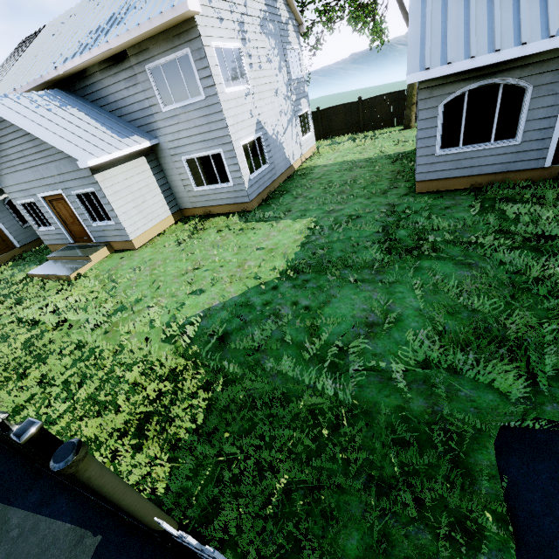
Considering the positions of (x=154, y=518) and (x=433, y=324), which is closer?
(x=154, y=518)

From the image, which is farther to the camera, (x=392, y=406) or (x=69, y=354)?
(x=69, y=354)

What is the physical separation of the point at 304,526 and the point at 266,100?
14153 millimetres

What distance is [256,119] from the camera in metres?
11.6

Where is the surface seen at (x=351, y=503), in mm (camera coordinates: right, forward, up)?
(819, 3176, -2546)

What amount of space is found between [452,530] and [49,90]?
1651cm

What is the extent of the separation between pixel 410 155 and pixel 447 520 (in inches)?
535

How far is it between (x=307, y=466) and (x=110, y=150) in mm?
10985

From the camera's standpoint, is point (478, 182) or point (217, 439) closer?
point (217, 439)

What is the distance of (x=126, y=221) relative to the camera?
1058 cm

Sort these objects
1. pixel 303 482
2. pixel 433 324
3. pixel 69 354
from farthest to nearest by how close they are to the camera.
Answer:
pixel 69 354, pixel 433 324, pixel 303 482

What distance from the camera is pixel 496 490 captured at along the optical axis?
2967 mm

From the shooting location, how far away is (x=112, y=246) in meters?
11.5

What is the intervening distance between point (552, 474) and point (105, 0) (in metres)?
19.2

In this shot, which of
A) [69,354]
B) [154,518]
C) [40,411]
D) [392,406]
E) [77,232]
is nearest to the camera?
[154,518]

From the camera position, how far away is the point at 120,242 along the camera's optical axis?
11.1 meters

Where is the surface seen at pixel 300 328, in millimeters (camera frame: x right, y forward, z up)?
(416, 5434, -959)

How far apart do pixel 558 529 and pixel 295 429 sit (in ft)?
9.16

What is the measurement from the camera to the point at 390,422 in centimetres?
380

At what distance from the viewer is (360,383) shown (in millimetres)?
4387

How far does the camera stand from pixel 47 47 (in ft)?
40.9

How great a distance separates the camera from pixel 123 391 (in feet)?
17.1

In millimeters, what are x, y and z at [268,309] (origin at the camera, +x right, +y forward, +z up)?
(-238, 6102, -658)
